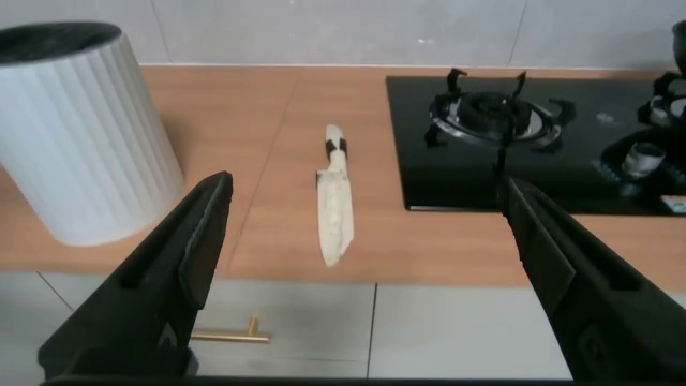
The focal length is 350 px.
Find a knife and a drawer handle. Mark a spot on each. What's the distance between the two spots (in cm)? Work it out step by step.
Knife: pixel (334, 196), depth: about 44.3 cm
Drawer handle: pixel (251, 337), depth: about 46.9 cm
Difference across the image: about 22.1 cm
Depth difference = 46.9 - 44.3 = 2.6 cm
Distance = sqrt(difference across the image^2 + depth difference^2) = sqrt(22.1^2 + 2.6^2) = 22.3 cm
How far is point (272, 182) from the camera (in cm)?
48.4
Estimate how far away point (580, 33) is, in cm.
80.0
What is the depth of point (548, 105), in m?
0.669
